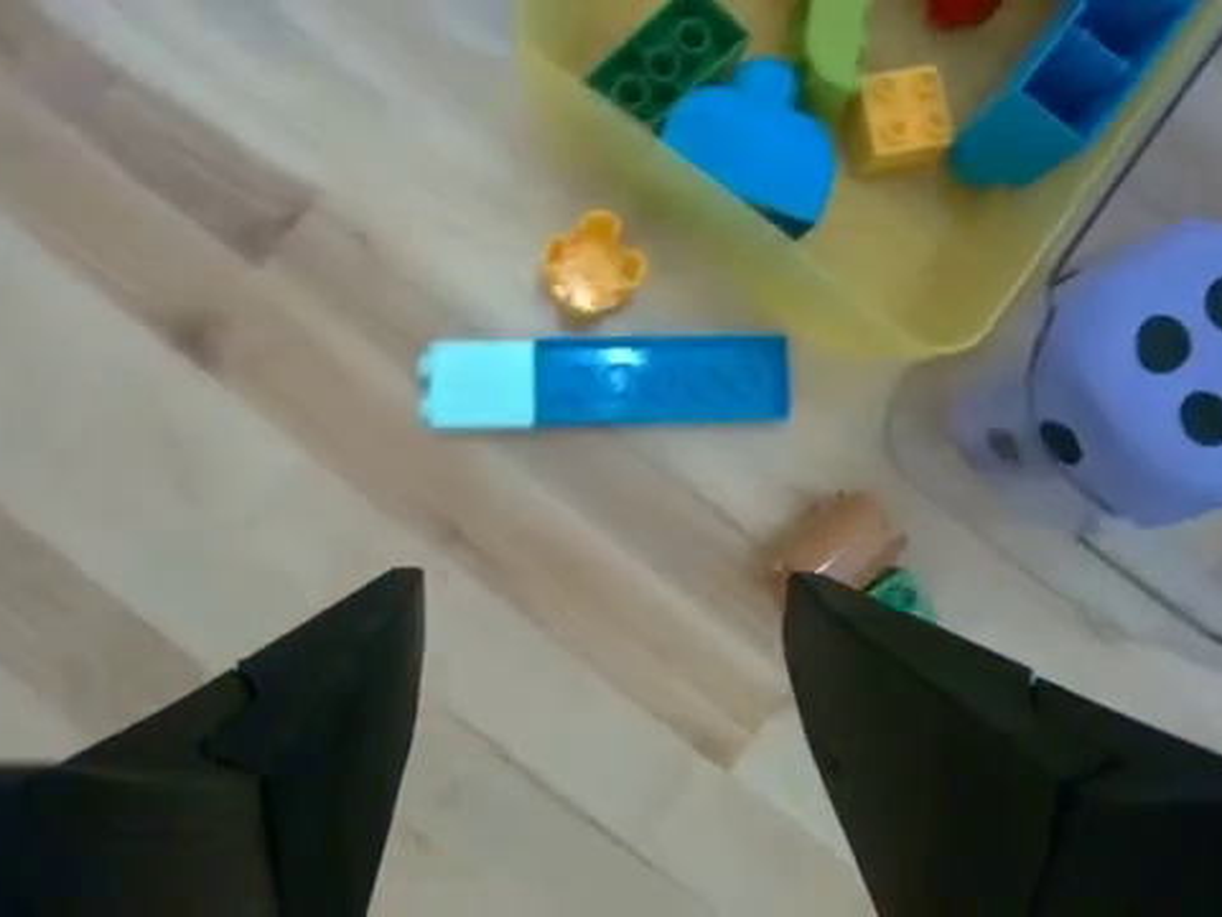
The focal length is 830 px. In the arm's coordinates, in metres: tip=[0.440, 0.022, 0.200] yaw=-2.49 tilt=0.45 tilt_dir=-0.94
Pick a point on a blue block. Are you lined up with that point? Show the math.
Blue block: at (604, 383)
Spot straight below the gripper: (553, 558)
Error right in the picture ~ 0.018 m
Error up in the picture ~ 0.065 m
Picture right, in the arm's axes = (cos(yaw), sin(yaw)) = (cos(-2.49), sin(-2.49)) = (-0.795, -0.606)
Picture up, in the arm's axes = (-sin(yaw), cos(yaw)) = (0.606, -0.795)
Move = error right * picture right + error up * picture up = 0.018 * (-0.795, -0.606) + 0.065 * (0.606, -0.795) = (0.025, -0.063) m
Target = tip + move = (0.440, 0.022) + (0.025, -0.063) = (0.465, -0.041) m
Distance to move = sqrt(0.025**2 + (-0.063)**2) = 0.068 m
Lined up (within 0.02 m)? 0.068 >= 0.02, so no
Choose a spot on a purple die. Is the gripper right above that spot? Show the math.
Purple die: at (1190, 370)
Spot straight below the gripper: (553, 558)
Error right in the picture ~ 0.182 m
Error up in the picture ~ 0.056 m
Picture right, in the arm's axes = (cos(yaw), sin(yaw)) = (cos(-2.49), sin(-2.49)) = (-0.795, -0.606)
Picture up, in the arm's axes = (-sin(yaw), cos(yaw)) = (0.606, -0.795)
Move = error right * picture right + error up * picture up = 0.182 * (-0.795, -0.606) + 0.056 * (0.606, -0.795) = (-0.111, -0.155) m
Target = tip + move = (0.440, 0.022) + (-0.111, -0.155) = (0.329, -0.133) m
Distance to move = sqrt((-0.111)**2 + (-0.155)**2) = 0.191 m
Lined up (within 0.02 m)? 0.191 >= 0.02, so no
